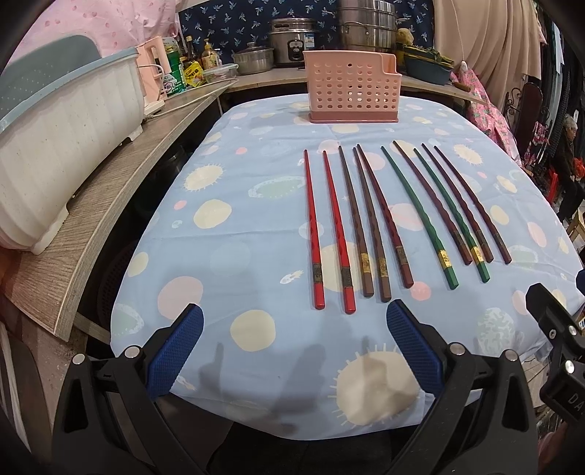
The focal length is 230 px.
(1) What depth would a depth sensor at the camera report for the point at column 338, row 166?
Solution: 28.6 cm
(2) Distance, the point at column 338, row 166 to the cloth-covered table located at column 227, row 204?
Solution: 15.2 cm
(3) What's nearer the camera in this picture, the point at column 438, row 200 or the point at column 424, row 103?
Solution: the point at column 438, row 200
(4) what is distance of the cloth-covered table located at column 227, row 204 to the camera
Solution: 26.0 cm
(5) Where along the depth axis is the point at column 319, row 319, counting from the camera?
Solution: 16.1 cm
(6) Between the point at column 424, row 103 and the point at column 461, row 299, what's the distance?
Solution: 62.0 cm
